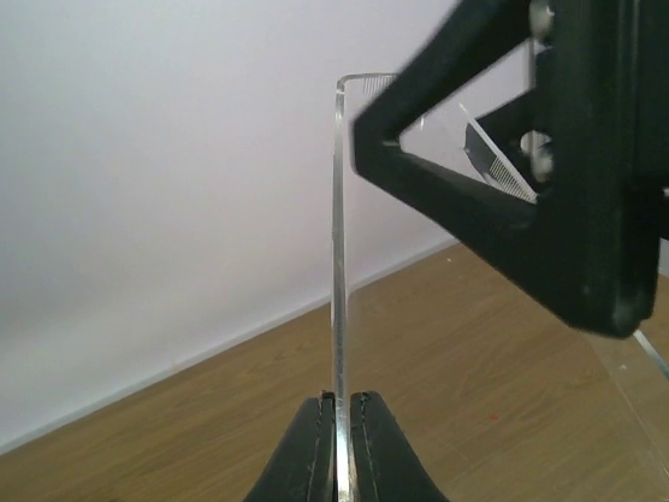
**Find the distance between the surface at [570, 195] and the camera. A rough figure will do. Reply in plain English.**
The surface at [570, 195] sits 3 inches from the camera.

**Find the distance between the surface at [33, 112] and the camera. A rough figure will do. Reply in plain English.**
The surface at [33, 112] sits 18 inches from the camera.

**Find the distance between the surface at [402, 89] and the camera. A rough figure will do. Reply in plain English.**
The surface at [402, 89] sits 4 inches from the camera.

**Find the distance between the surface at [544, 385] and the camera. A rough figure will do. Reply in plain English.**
The surface at [544, 385] sits 19 inches from the camera.

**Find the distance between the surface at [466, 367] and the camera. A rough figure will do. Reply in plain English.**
The surface at [466, 367] sits 20 inches from the camera.

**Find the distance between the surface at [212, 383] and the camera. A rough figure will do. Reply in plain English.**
The surface at [212, 383] sits 23 inches from the camera.

